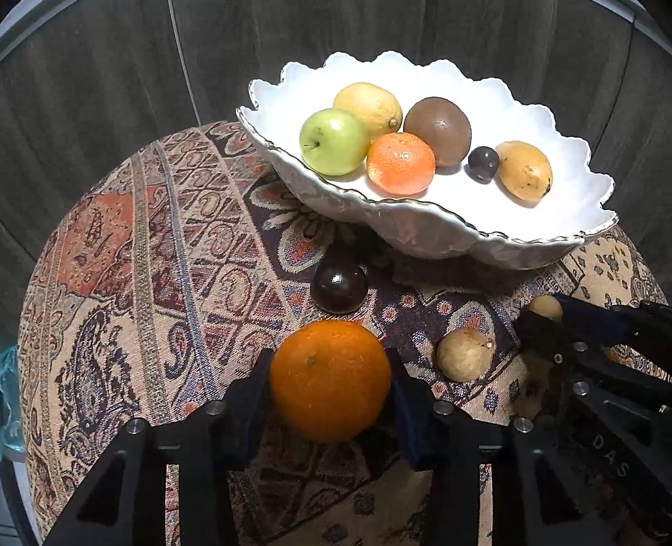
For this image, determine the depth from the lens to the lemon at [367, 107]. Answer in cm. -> roughly 18.0cm
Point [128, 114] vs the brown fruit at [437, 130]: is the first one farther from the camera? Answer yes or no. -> yes
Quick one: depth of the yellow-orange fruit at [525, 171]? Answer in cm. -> roughly 16.2cm
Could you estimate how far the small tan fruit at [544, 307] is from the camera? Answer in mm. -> roughly 119mm
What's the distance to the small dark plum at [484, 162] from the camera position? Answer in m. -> roughly 0.183m
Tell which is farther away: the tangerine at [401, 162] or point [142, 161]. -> point [142, 161]
